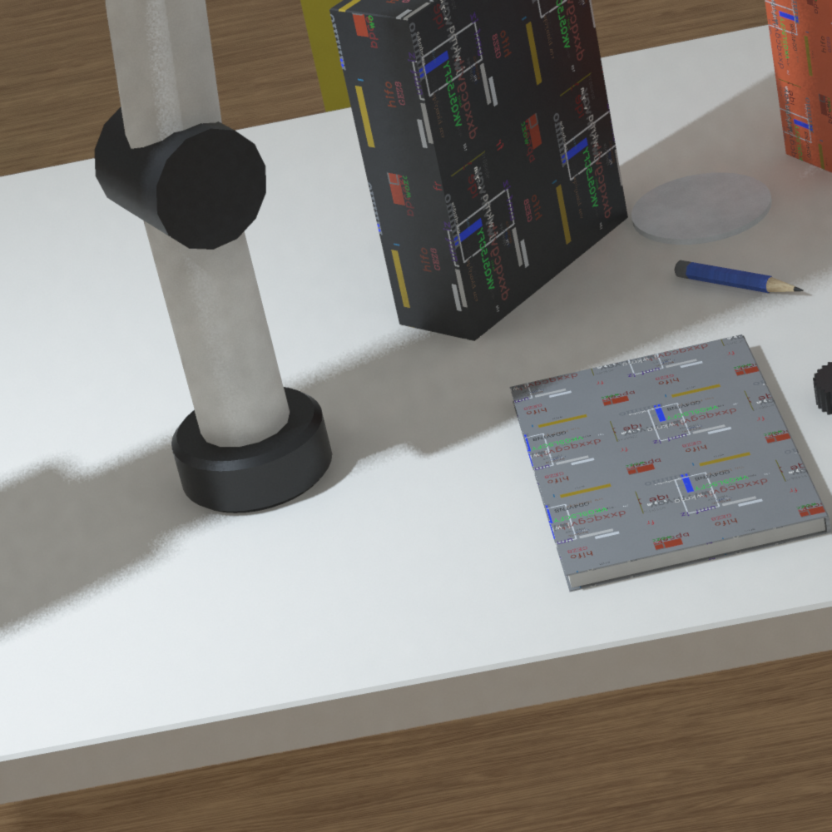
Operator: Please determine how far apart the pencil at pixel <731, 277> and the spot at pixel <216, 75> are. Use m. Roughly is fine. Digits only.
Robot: 2.4
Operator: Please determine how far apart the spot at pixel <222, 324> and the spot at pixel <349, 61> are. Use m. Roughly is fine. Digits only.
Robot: 0.2
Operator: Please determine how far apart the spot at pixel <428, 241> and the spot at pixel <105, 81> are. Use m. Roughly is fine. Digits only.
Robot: 2.4
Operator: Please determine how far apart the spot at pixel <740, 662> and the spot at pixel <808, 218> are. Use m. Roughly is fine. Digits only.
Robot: 0.4
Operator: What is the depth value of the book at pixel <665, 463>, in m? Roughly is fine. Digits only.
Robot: 1.5
